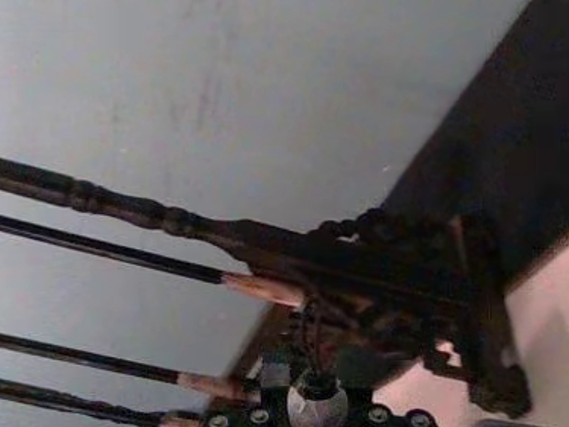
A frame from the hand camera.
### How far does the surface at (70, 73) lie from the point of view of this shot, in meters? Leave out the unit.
0.406

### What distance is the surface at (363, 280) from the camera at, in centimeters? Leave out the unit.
27.0

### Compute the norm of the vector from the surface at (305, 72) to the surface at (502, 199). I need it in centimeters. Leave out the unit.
15.4

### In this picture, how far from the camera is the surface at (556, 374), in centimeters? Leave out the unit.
24.6

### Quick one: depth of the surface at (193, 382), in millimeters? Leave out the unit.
360

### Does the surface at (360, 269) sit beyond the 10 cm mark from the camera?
Yes.

